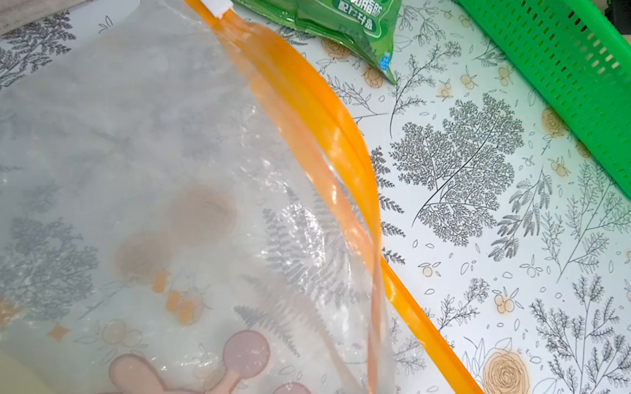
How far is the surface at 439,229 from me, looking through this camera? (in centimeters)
28.2 centimetres
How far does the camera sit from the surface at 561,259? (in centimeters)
28.9 centimetres
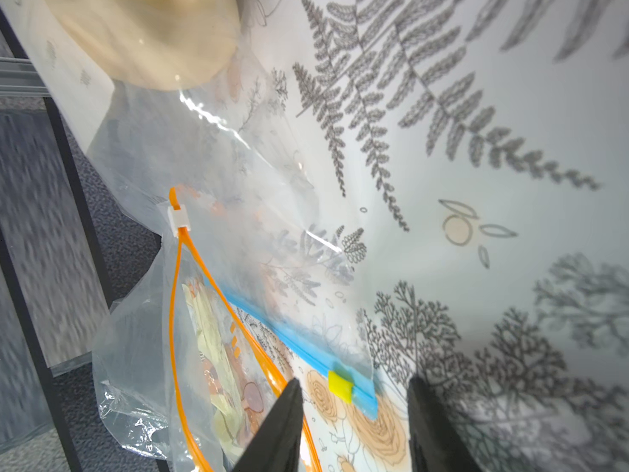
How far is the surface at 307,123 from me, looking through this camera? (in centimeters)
10.9 centimetres
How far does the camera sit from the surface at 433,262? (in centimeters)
7.7 centimetres
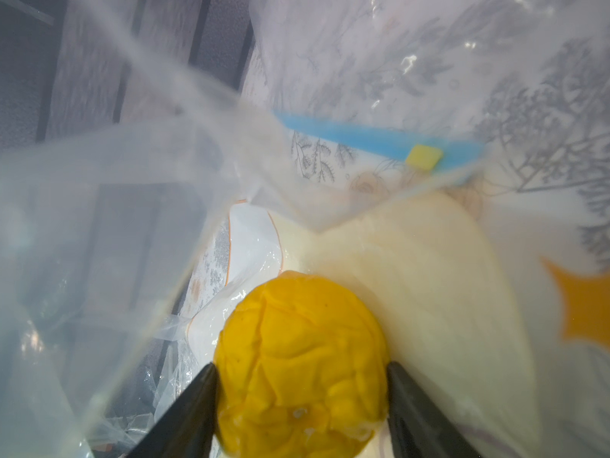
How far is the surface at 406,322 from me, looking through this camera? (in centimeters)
10.4 centimetres
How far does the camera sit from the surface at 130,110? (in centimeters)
45.1 centimetres
